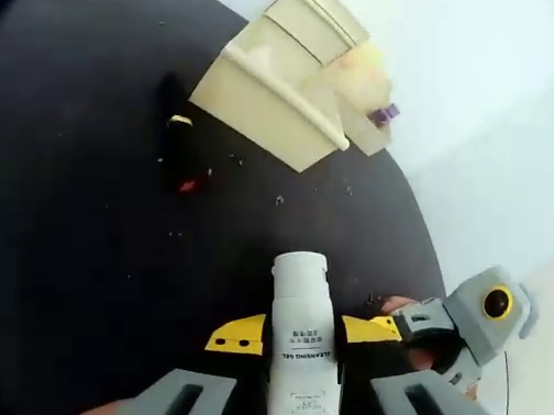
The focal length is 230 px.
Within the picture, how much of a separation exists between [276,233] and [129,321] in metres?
0.112

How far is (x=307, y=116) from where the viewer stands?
6.59 inches

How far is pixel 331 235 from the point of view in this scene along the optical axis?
0.211 m

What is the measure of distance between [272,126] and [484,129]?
0.858m

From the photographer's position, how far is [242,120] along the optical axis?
0.581 feet

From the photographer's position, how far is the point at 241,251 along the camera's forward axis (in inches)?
5.29

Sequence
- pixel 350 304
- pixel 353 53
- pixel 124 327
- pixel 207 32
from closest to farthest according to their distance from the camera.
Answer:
pixel 124 327 → pixel 350 304 → pixel 207 32 → pixel 353 53

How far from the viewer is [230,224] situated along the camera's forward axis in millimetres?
138

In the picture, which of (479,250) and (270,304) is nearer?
(270,304)

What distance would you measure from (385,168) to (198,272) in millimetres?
545

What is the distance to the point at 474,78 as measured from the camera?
41.8 centimetres

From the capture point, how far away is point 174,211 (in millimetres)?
115

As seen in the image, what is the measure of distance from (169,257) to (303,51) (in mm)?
317

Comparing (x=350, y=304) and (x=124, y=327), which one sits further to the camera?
(x=350, y=304)

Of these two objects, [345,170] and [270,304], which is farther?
[345,170]

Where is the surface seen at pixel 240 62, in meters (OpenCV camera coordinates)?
(-0.027, -0.097, 0.133)

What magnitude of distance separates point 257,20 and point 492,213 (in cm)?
76.9

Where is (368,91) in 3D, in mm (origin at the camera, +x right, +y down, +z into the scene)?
(193, -256, 434)

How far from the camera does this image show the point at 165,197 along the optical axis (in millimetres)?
115

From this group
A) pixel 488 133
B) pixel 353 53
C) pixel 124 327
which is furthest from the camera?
pixel 488 133

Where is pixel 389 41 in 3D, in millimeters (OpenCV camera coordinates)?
(254, -403, 401)

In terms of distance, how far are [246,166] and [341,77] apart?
0.325m

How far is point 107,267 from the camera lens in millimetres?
78
